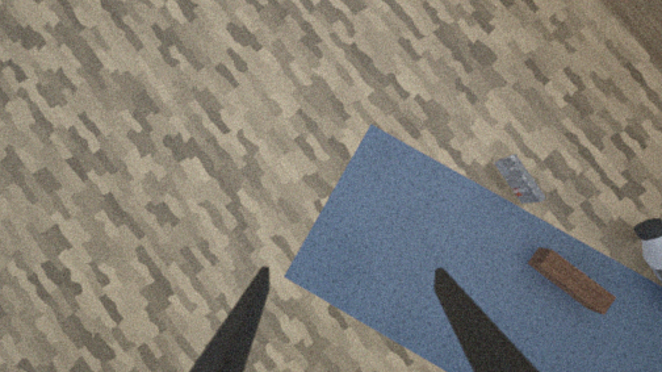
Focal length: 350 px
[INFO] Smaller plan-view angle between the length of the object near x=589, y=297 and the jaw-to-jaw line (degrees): 37
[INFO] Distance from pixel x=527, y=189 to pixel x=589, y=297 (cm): 14.7
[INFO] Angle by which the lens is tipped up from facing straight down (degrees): 5
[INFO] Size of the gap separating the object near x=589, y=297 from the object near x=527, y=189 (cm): 6.0
